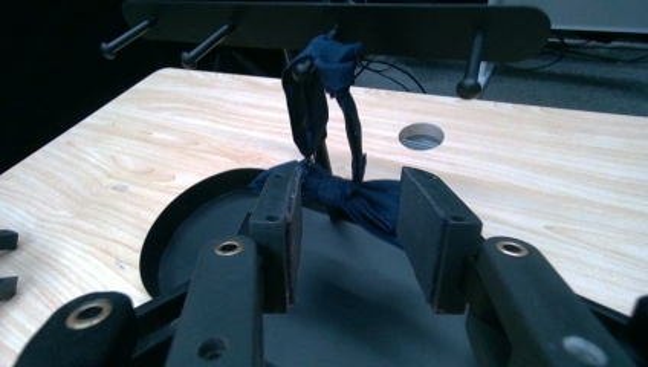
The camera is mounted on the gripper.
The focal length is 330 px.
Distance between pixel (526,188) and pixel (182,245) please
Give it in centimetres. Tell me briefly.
Straight line: 32.6 cm.
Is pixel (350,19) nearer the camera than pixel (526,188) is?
Yes.
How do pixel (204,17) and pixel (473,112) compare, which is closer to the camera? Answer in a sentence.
Pretty sure it's pixel (204,17).
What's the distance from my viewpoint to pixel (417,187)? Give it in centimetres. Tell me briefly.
9.4 cm from the camera.
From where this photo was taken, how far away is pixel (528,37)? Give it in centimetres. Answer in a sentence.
That's 13.5 cm.
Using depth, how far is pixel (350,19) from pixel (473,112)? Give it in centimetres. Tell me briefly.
Just about 28.1 cm.
